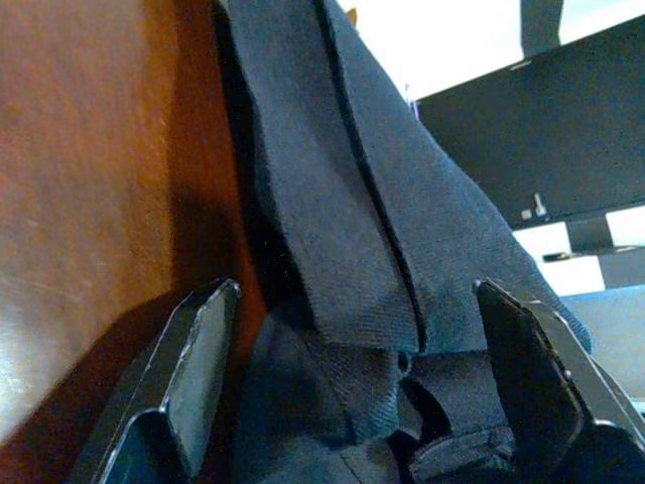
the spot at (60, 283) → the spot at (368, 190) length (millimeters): 86
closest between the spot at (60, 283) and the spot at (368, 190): spot at (60, 283)
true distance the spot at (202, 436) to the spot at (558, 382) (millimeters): 67
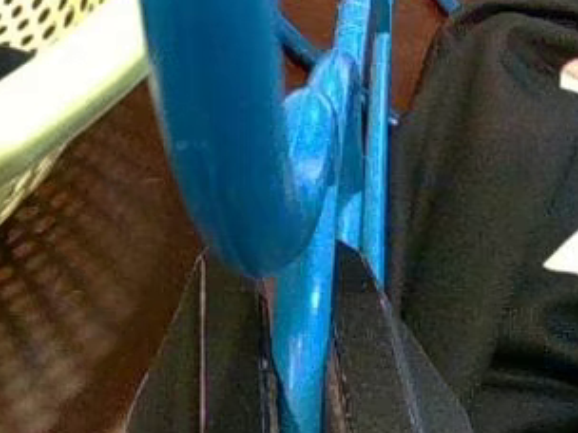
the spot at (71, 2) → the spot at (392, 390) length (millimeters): 221
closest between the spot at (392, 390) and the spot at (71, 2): spot at (392, 390)
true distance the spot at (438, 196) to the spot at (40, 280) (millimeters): 110
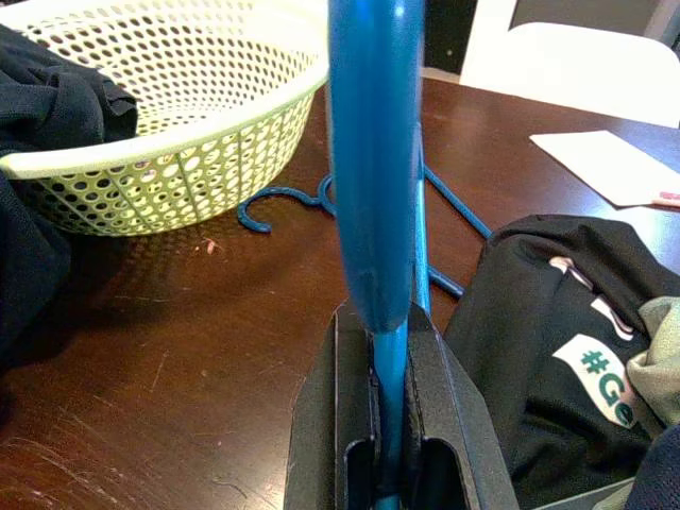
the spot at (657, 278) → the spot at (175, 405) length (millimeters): 278
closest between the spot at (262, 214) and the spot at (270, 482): spot at (270, 482)
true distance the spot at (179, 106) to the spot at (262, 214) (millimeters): 178
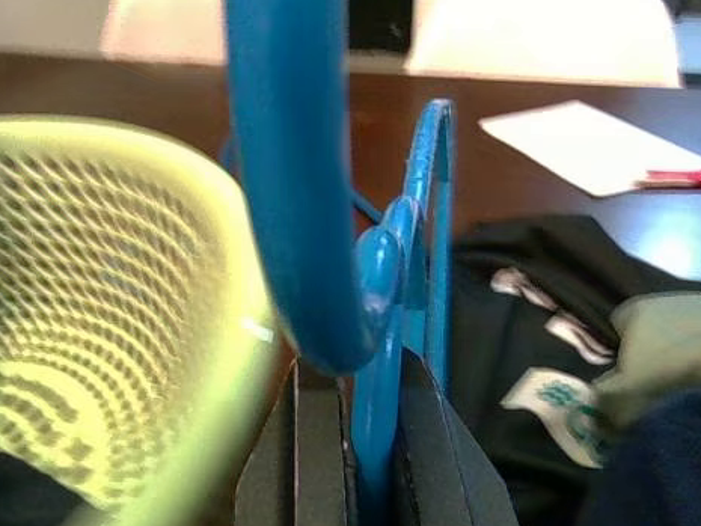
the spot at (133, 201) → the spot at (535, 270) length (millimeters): 197
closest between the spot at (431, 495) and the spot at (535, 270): spot at (431, 495)
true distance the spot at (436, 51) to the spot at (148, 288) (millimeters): 519
